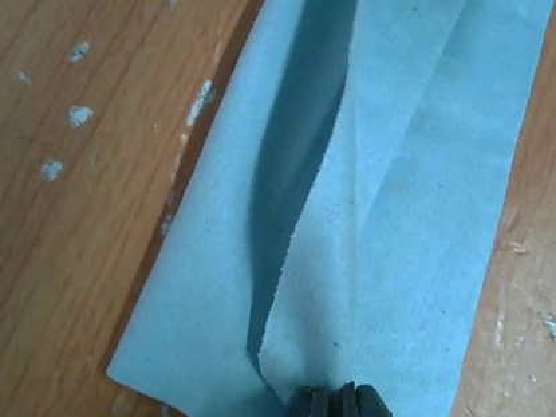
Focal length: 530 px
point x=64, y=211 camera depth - 108 millimetres
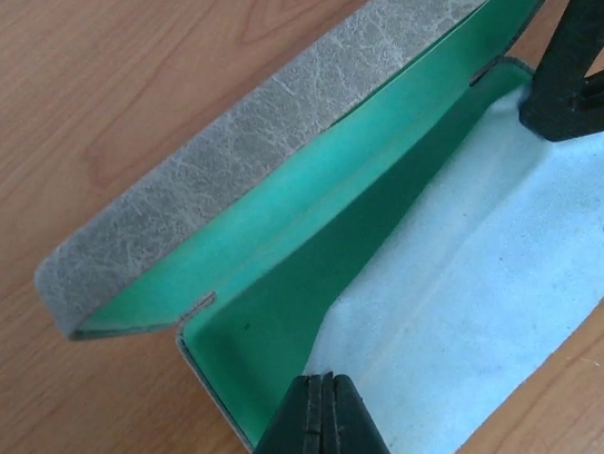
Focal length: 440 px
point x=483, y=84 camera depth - 169 millimetres
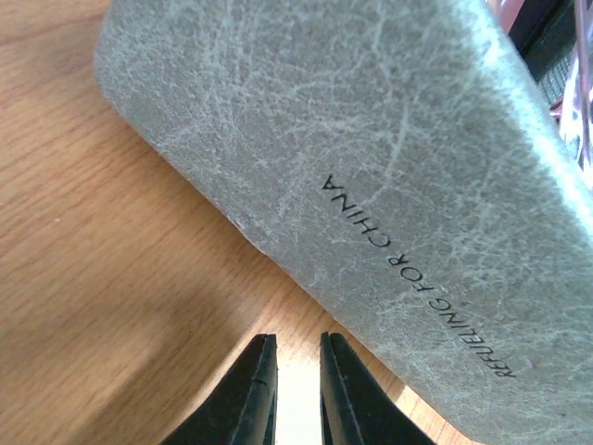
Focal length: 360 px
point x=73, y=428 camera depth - 84 millimetres
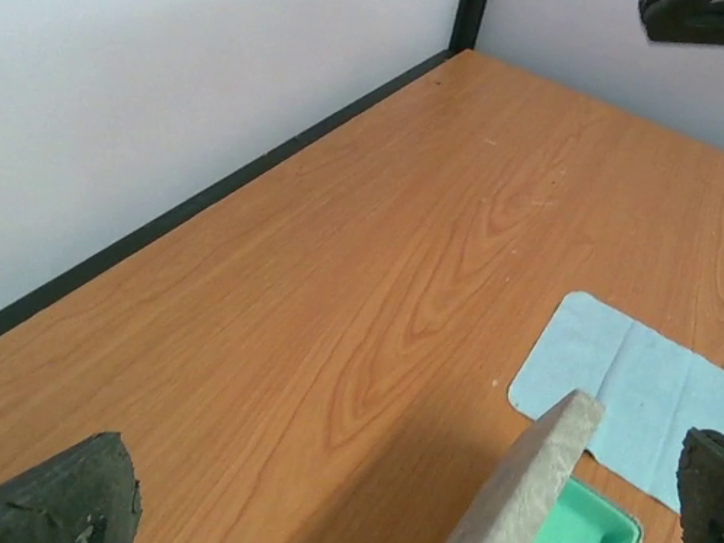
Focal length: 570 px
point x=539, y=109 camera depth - 663 millimetres
